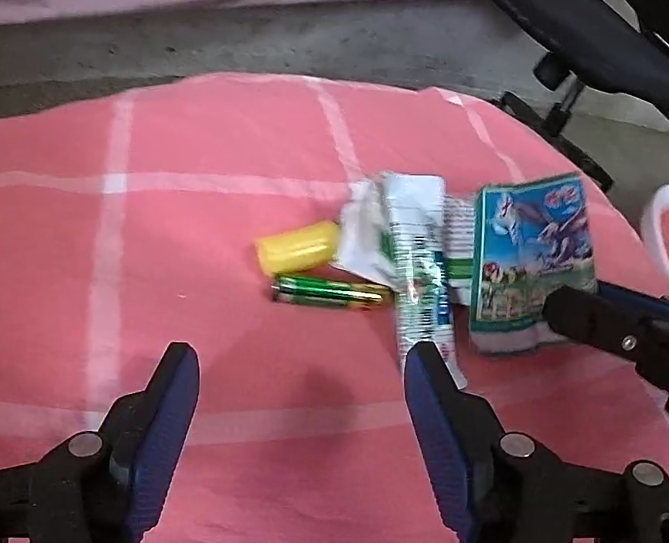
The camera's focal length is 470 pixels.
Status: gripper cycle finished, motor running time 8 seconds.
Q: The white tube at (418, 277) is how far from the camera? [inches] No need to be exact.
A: About 6 inches
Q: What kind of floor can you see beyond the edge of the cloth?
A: It is a plain grey floor that looks like concrete.
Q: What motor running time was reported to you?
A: 8 seconds
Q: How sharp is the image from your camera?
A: Somewhat soft and blurry
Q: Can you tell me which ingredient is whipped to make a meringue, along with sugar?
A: Egg whites
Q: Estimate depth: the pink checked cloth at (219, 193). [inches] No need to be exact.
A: About 7 inches
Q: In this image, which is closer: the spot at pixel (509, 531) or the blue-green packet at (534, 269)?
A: The spot at pixel (509, 531)
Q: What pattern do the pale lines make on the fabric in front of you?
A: A large check or grid
